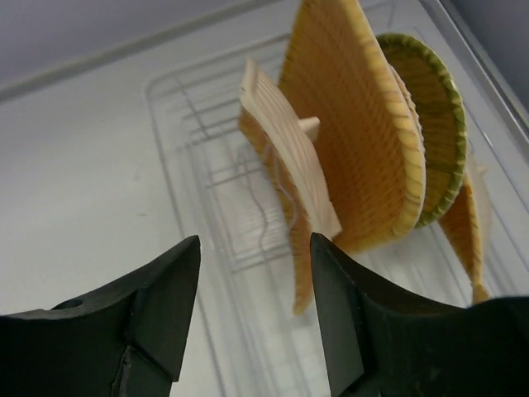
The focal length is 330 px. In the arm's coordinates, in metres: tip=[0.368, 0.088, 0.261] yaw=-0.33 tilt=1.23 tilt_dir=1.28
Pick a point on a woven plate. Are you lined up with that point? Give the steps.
Woven plate: at (428, 82)
Spot straight below the gripper: (286, 289)
Gap right in the picture ≈ 0.123 m
Gap up in the picture ≈ 0.135 m
Picture right, in the arm's axes = (cos(yaw), sin(yaw)) = (cos(-0.33), sin(-0.33)) = (0.946, -0.324)
Picture up, in the arm's axes = (-sin(yaw), cos(yaw)) = (0.324, 0.946)
Move = gap right × picture right + gap up × picture up = 0.123 × (0.946, -0.324) + 0.135 × (0.324, 0.946) = (0.160, 0.088) m
New position = tip + move = (0.368, 0.088) + (0.160, 0.088) = (0.528, 0.176) m
Distance to move = √(0.160² + 0.088²) = 0.183 m
Lined up (within 0.02 m)? 0.183 ≥ 0.02, so no
